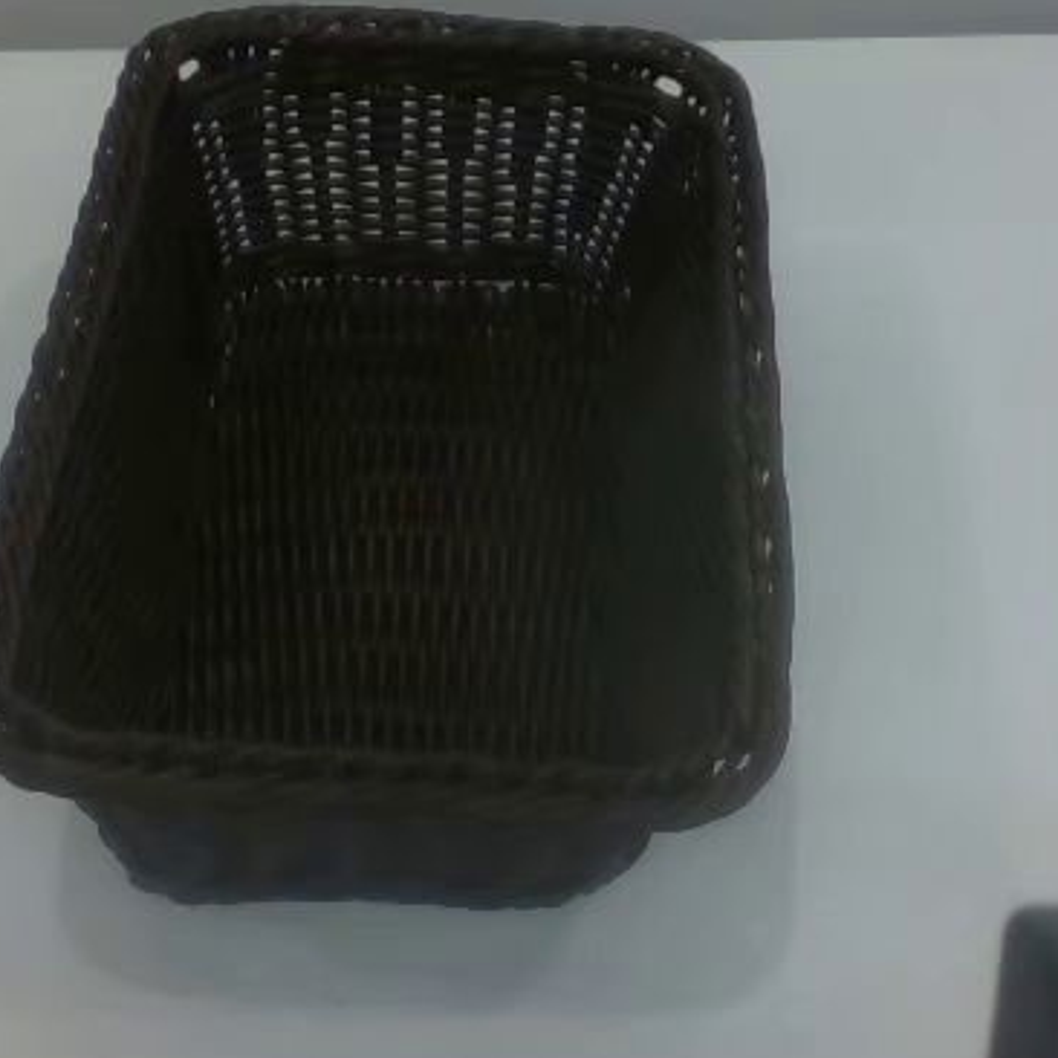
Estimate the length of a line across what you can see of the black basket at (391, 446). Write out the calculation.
True size ≈ 20.1 cm
Opposite edges: (6, 448), (786, 471)
Apparent size = sqrt((786 - 6)^2 + (471 - 448)^2) = 780 px
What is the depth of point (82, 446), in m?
0.466
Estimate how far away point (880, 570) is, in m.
0.557
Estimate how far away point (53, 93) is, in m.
0.735
